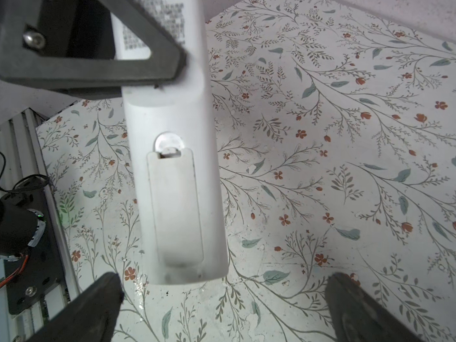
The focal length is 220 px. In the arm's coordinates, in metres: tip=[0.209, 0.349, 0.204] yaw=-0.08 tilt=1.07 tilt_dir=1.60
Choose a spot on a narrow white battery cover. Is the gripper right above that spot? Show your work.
Narrow white battery cover: pixel (170, 171)
Spot straight below the gripper: (254, 303)
Gap right in the picture ≈ -0.026 m
Gap up in the picture ≈ 0.049 m
Picture right, in the arm's axes = (cos(yaw), sin(yaw)) = (cos(-0.08), sin(-0.08)) = (0.997, -0.080)
Picture up, in the arm's axes = (-sin(yaw), cos(yaw)) = (0.080, 0.997)
Move = gap right · picture right + gap up · picture up = -0.026 · (0.997, -0.080) + 0.049 · (0.080, 0.997) = (-0.022, 0.051) m
New position = tip + move = (0.209, 0.349) + (-0.022, 0.051) = (0.187, 0.400) m
Distance to move = √((-0.022)² + 0.051²) = 0.056 m
Lined up (within 0.02 m)? 0.056 ≥ 0.02, so no
